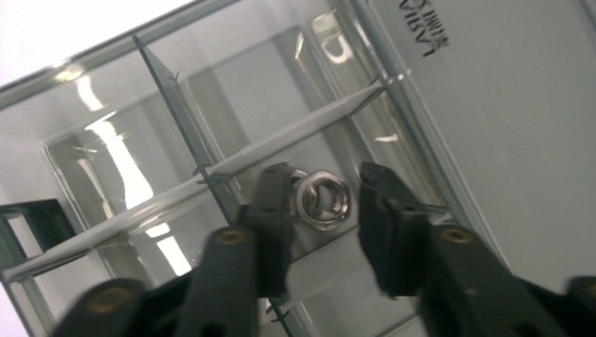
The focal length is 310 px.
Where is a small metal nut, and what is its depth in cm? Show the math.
Position in the image: (321, 201)
Opposite edges: (322, 170), (322, 230)
Size in pixels = 230 - 170 = 60 px
Physical size: about 2.4 cm
Distance = focal length * physical size / size in pixels = 310 * 2.4 / 60 = 12.4 cm
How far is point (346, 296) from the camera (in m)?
0.138
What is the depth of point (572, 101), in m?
0.145
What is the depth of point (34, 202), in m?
0.113
